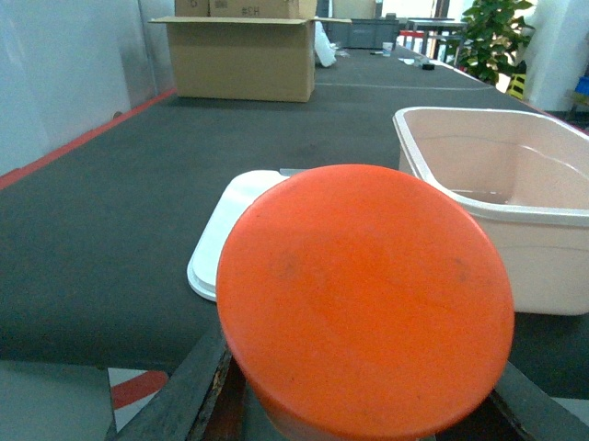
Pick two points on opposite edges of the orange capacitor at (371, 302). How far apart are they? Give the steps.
Actual size ≈ 5.2 cm
Edges: (217, 302), (513, 302)
Apparent size = 513 - 217 = 296 px
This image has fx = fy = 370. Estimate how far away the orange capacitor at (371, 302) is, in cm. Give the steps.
Distance from the camera = focal length · actual size / apparent size = 370 · 5.2 / 296 = 6.5 cm
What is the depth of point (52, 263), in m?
0.474
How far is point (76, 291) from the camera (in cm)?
43.2
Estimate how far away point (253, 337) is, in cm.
6.2
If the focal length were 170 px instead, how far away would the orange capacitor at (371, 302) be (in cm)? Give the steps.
Distance from the camera = focal length · actual size / apparent size = 170 · 5.2 / 296 = 3.0 cm
